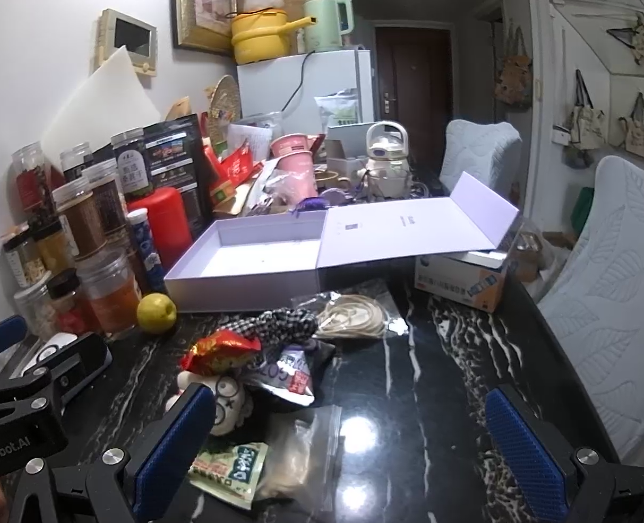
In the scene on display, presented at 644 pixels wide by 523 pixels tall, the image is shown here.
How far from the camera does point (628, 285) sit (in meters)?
0.376

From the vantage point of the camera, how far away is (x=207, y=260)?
567 millimetres

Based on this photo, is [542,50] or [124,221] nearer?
[124,221]

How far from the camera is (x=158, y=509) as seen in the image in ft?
0.197

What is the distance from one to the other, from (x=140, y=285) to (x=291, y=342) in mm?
315

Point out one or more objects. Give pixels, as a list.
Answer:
- clear zip bag (304, 452)

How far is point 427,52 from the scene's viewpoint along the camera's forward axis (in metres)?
3.206

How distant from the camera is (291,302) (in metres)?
0.385

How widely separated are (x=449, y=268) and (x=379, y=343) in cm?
13.3

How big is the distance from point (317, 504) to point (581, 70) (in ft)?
8.078

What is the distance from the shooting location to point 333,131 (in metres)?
0.779

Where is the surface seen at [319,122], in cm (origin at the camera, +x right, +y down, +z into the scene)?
(-1.6, -53.1, 117.3)

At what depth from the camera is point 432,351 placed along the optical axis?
32.9 cm

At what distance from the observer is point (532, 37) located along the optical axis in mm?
1328

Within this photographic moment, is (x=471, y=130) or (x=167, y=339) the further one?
(x=471, y=130)

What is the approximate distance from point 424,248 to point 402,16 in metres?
3.921

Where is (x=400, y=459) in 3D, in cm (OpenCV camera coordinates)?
(6.1, 15.9, 22.3)
